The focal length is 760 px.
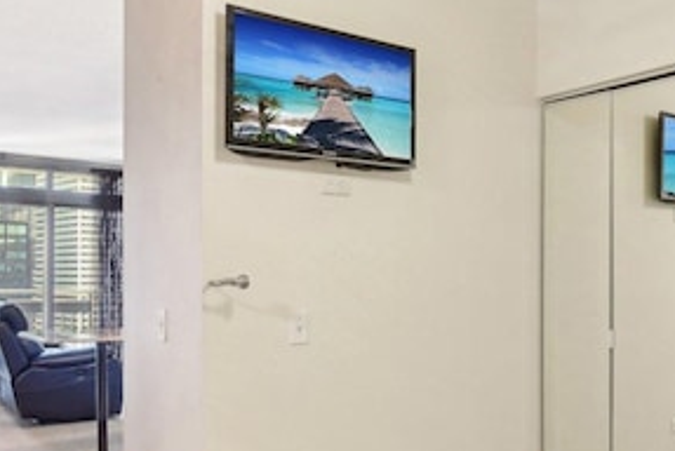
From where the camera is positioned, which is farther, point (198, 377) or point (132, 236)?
point (132, 236)

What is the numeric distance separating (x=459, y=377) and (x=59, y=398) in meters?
4.52

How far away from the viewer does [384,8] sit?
3.11 metres

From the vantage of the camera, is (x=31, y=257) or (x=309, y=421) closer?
(x=309, y=421)

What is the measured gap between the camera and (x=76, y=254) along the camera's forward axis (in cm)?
990

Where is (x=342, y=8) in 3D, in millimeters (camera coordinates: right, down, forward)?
(32, -822, 2996)

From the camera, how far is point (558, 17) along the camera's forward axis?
3482mm

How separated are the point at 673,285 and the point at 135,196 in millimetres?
2199

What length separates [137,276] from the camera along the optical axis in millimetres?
3139

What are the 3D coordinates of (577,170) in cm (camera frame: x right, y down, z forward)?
(112, -26, 347)

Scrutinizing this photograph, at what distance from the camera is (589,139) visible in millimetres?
3412

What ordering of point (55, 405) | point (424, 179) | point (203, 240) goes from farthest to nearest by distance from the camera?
point (55, 405) > point (424, 179) > point (203, 240)

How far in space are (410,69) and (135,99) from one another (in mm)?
1102

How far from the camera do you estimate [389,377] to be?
9.88ft

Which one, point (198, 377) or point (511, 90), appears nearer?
point (198, 377)

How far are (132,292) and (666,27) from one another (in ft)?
7.84

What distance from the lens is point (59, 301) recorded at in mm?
9806

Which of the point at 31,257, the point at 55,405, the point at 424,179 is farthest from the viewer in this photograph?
the point at 31,257

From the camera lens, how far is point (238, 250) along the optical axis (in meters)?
2.70

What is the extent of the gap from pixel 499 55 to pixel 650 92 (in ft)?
2.28

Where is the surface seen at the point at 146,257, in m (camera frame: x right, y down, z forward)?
(-0.71, 0.13, 3.06)

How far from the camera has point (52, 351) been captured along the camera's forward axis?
689cm

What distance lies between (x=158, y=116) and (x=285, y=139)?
0.54 metres
